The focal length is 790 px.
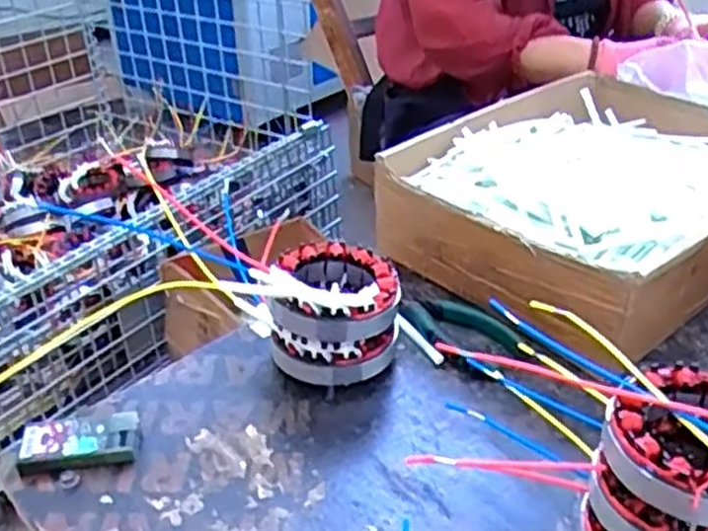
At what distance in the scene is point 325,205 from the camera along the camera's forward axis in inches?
57.06

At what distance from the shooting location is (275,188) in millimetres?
1362

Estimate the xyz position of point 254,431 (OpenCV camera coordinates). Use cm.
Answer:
(-6.2, 10.4, 49.8)

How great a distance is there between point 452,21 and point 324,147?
512 mm

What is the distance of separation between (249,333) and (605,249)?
0.859 feet

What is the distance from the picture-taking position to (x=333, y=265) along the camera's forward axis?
550 mm

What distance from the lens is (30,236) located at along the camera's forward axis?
1247mm

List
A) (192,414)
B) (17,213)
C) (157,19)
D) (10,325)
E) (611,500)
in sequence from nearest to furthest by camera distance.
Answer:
(611,500)
(192,414)
(10,325)
(17,213)
(157,19)

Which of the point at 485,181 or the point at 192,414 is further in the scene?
the point at 485,181

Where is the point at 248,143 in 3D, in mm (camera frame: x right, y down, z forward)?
(-200, -232, 1513)

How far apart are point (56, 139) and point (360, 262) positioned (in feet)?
4.256

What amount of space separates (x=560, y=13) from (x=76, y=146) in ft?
3.517

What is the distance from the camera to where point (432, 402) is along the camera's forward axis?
522 millimetres

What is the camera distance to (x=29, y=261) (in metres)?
1.179

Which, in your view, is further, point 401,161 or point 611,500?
point 401,161

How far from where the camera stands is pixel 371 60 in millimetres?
1234

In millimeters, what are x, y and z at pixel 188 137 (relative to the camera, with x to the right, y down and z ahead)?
(-324, -250, 1563)

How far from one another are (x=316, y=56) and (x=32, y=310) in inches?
41.97

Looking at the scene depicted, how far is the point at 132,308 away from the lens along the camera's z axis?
114.5cm

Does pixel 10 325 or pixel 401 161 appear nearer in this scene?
pixel 401 161

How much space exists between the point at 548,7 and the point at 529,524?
0.762 meters

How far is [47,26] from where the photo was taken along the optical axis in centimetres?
176.0

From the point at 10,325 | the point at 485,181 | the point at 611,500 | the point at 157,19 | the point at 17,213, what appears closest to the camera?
the point at 611,500
